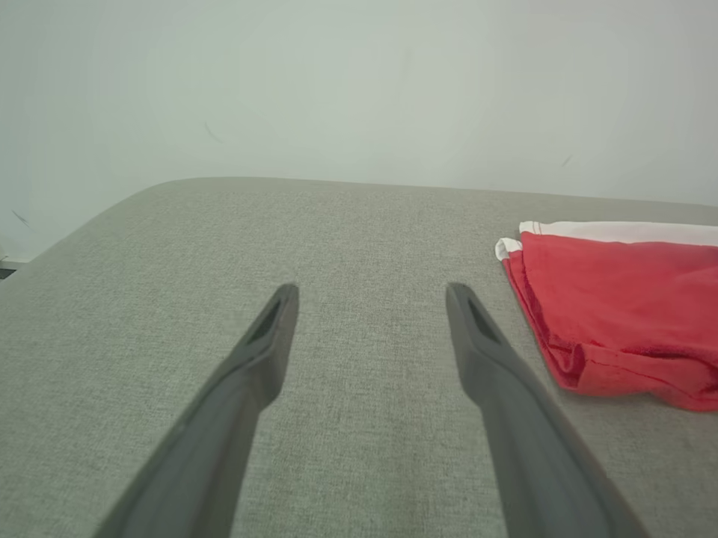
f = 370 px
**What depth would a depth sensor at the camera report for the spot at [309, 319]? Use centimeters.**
around 24.5 cm

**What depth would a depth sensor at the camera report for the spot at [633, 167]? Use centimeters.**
around 57.5 cm

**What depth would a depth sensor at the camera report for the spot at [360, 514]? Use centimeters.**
around 15.7 cm

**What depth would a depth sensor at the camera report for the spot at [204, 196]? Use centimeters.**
around 43.4 cm

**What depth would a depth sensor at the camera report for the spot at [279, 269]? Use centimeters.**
around 29.2 cm

